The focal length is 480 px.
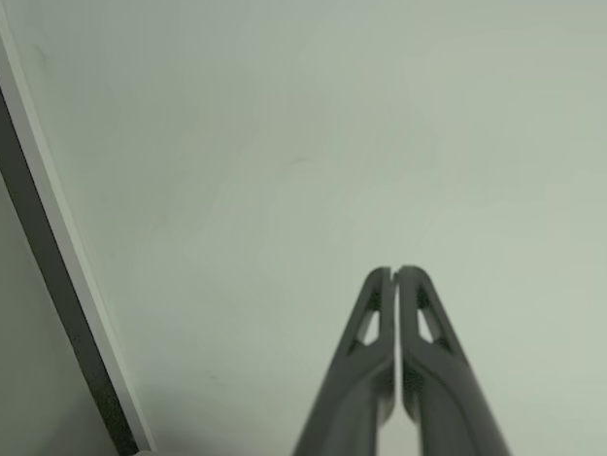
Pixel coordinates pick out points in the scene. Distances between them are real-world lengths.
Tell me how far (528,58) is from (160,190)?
471 mm

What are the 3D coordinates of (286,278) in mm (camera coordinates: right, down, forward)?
(-22, 71, 668)

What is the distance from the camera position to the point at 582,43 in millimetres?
472

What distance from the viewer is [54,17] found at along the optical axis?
0.569m

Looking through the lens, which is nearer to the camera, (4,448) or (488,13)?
(488,13)

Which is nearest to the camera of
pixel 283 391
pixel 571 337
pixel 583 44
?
pixel 583 44

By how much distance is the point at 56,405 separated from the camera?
0.752 meters

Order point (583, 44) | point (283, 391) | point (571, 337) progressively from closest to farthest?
point (583, 44), point (571, 337), point (283, 391)

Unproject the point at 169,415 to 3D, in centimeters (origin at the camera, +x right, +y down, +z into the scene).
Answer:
(-22.2, 31.7, 83.0)

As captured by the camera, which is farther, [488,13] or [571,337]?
[571,337]

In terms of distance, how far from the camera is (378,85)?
533 millimetres

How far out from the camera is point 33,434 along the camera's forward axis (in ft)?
2.310

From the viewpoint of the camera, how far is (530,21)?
47.4cm

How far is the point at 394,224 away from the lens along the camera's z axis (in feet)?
1.978

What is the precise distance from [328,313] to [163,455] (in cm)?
35.9

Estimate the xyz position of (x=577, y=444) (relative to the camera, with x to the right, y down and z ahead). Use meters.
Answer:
(0.461, 0.369, 0.720)

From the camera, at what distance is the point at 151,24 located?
0.552 meters

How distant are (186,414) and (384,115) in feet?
1.961

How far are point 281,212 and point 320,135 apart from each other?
11.5 cm

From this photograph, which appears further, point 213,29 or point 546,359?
point 546,359

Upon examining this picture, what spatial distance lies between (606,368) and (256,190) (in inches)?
22.76

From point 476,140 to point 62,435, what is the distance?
2.419 ft

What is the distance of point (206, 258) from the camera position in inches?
26.62
